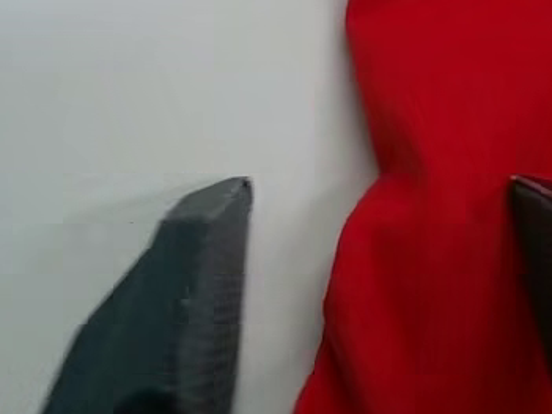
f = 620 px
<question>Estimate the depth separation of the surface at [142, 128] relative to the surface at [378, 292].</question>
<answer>Approximately 2 centimetres.</answer>
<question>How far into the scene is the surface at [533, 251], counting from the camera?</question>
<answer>The camera is 9 centimetres from the surface at [533, 251].</answer>
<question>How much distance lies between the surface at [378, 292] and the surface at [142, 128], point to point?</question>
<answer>approx 5 centimetres</answer>
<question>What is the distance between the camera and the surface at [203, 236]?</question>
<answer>The camera is 7 centimetres from the surface at [203, 236].</answer>
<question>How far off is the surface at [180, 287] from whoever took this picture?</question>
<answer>Roughly 7 centimetres.</answer>
